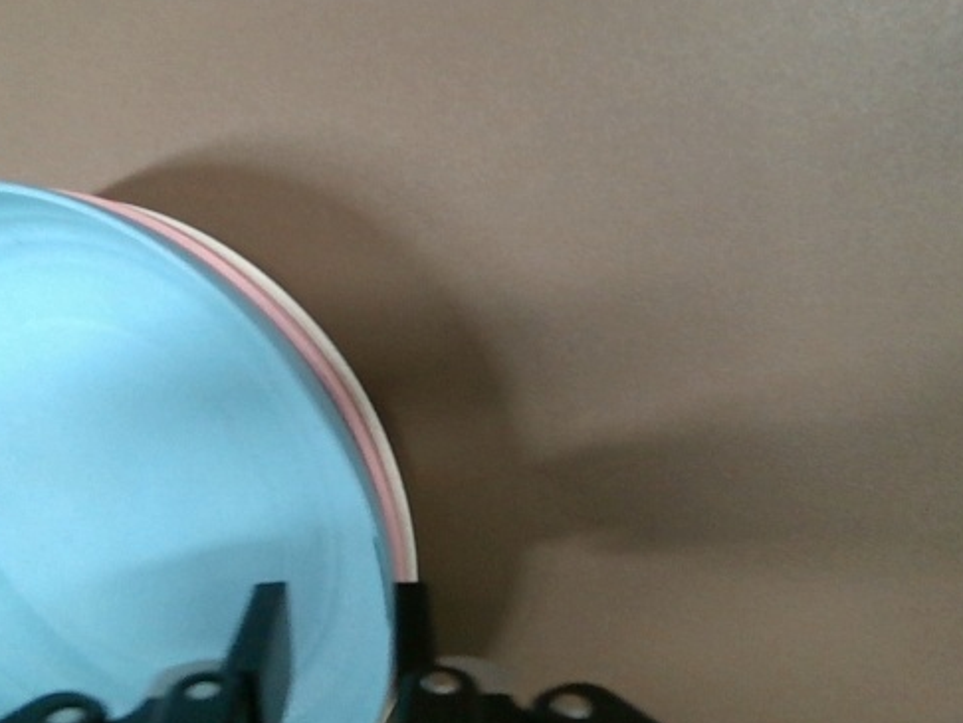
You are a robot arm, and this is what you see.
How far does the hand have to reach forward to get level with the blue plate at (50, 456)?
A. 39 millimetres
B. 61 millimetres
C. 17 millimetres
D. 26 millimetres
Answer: B. 61 millimetres
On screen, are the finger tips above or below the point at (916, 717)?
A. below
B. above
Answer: B. above
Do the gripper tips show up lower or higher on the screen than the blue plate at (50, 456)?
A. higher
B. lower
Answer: B. lower
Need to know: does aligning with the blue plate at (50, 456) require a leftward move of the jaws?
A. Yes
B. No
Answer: A. Yes
